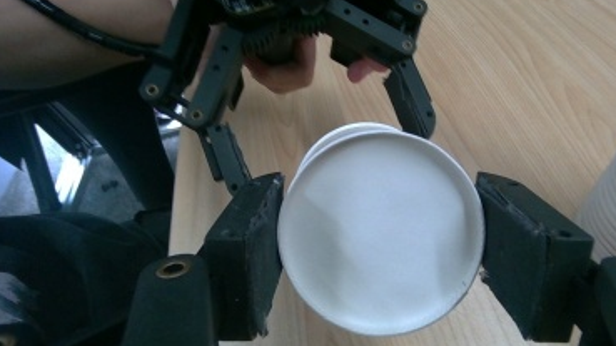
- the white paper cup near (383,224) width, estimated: 0.049 m
